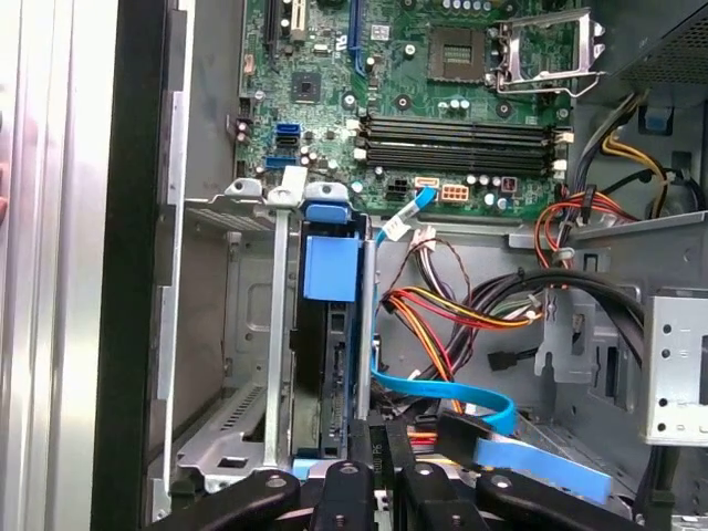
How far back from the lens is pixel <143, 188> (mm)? Approximately 165 mm
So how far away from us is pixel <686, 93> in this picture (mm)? Approximately 312 mm
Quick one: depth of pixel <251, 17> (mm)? Approximately 323 mm
